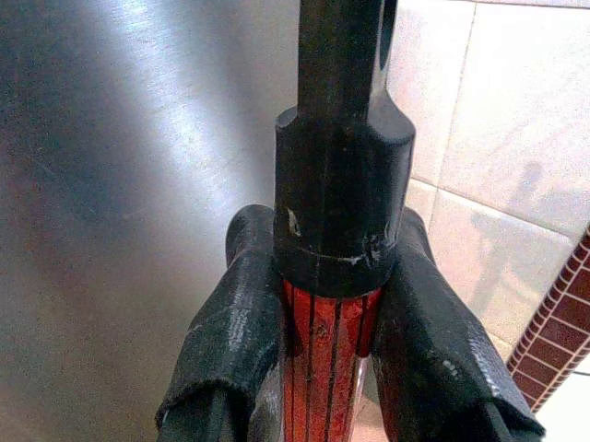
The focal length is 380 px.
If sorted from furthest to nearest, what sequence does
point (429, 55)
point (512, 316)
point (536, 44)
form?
1. point (512, 316)
2. point (429, 55)
3. point (536, 44)

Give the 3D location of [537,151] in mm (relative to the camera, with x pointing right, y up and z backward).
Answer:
(282, 84, -441)

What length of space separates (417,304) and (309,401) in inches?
1.72

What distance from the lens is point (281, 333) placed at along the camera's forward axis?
6.5 centimetres

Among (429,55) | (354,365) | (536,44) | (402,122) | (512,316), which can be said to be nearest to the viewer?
(402,122)

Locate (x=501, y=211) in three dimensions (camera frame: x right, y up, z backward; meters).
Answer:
(0.280, 0.015, -0.518)

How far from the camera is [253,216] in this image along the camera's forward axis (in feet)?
0.320

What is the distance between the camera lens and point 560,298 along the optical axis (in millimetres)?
496

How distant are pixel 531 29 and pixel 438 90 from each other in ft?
0.402

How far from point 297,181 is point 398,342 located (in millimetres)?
32

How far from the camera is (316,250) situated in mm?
64

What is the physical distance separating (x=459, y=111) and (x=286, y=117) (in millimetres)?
487

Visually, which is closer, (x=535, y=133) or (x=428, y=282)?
(x=428, y=282)

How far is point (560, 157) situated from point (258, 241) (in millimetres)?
468

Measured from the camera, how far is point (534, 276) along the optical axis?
527 millimetres

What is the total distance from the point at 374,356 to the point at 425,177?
54.1cm

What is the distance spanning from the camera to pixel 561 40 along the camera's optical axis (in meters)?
0.367

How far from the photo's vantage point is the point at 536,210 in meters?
0.480

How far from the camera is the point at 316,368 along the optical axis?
0.081 m

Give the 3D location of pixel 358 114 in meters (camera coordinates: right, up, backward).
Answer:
(0.009, 0.016, -0.055)

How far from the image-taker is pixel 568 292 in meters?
0.484

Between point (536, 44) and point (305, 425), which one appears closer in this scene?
point (305, 425)

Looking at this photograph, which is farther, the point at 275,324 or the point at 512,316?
the point at 512,316
